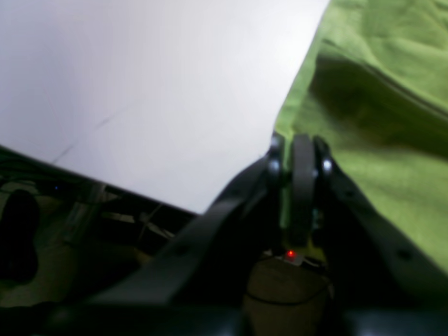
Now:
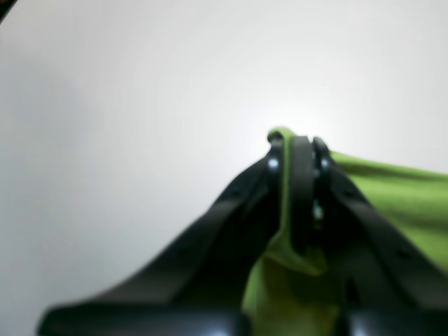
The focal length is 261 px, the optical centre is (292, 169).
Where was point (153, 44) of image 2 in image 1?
out of view
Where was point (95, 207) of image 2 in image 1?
out of view
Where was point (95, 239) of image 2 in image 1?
out of view
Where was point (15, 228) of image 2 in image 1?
out of view
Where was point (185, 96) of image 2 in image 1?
out of view
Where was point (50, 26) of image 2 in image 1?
out of view
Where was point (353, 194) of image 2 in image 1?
on the gripper
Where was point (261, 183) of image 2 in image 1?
on the gripper
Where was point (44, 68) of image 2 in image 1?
out of view
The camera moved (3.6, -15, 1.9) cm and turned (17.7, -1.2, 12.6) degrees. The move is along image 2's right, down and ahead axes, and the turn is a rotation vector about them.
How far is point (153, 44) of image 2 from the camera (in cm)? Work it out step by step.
Match in image 1: out of view, so can't triangulate
Depth by eye ≈ 23.5 cm
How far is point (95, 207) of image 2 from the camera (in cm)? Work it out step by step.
Match in image 1: out of view, so can't triangulate
Depth by eye ≈ 17.5 cm
